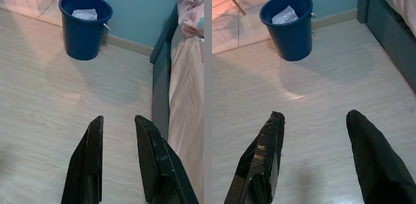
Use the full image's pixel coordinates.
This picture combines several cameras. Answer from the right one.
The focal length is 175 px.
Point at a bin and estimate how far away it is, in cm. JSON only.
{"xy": [289, 29], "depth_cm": 88.3}
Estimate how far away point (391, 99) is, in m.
0.847
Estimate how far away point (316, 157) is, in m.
0.766
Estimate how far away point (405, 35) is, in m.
0.768
